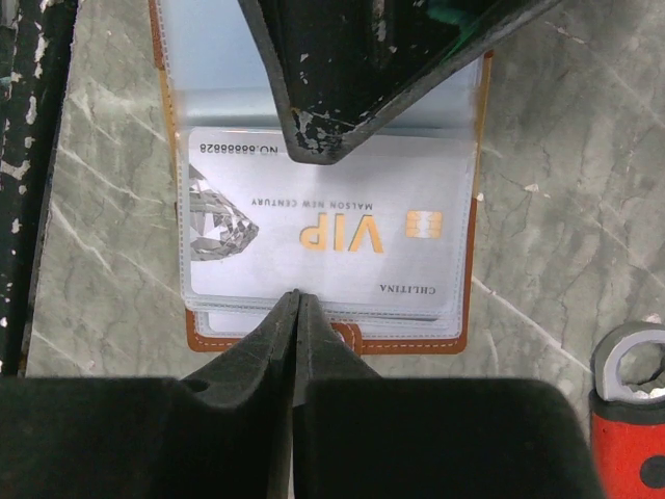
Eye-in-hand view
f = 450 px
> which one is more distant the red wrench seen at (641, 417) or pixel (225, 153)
The red wrench seen at (641, 417)
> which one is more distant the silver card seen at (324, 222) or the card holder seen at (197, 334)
The card holder
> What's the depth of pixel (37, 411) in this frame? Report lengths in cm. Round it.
3 cm
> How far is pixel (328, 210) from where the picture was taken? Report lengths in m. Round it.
0.14 m
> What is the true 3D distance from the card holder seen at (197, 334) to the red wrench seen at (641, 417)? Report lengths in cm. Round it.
16 cm
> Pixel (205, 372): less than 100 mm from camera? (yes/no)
Yes
